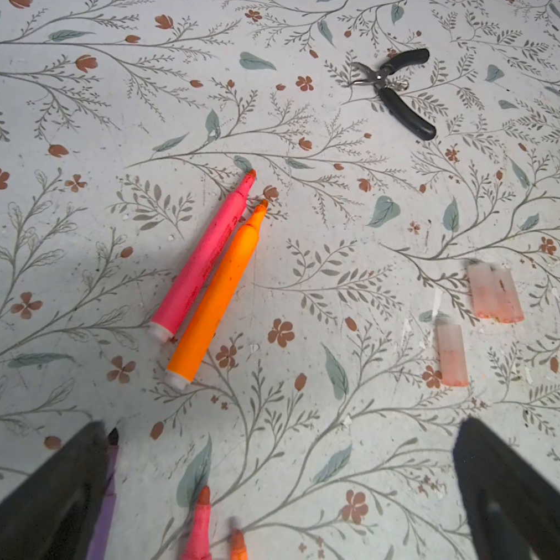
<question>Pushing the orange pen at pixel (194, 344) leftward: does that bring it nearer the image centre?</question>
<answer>no</answer>
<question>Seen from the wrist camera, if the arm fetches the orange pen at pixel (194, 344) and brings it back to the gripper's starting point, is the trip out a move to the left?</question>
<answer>yes</answer>
